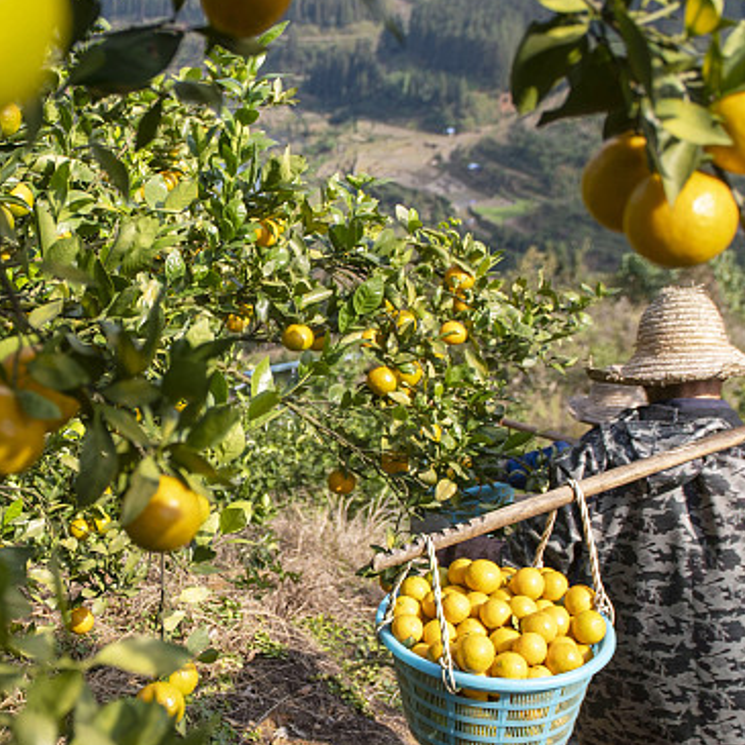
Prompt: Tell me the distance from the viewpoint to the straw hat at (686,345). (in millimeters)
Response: Around 3268 mm.

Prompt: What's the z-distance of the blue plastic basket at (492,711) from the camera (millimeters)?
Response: The blue plastic basket at (492,711) sits about 2537 mm away.

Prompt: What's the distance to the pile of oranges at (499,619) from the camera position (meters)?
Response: Estimated at 2.720 m.

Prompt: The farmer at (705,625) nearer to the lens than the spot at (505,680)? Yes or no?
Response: No

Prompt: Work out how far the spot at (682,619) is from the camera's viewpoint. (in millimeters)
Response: Roughly 2928 mm from the viewpoint.

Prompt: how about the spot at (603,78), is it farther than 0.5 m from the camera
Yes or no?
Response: Yes

